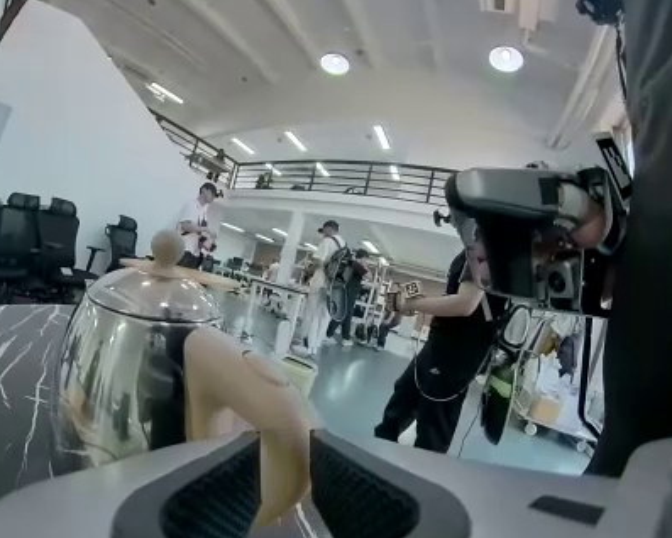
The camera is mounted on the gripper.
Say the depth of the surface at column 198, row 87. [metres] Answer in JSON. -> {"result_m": 5.84}
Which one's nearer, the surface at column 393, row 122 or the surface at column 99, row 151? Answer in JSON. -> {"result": "surface at column 99, row 151"}
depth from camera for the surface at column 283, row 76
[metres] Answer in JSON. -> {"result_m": 5.61}
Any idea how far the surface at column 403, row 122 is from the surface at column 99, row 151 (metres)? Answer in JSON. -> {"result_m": 5.68}
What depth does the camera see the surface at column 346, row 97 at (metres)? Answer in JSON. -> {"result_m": 5.55}
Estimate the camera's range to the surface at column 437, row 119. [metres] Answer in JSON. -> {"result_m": 5.16}
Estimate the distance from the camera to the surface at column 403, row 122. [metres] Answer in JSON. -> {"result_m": 5.44}
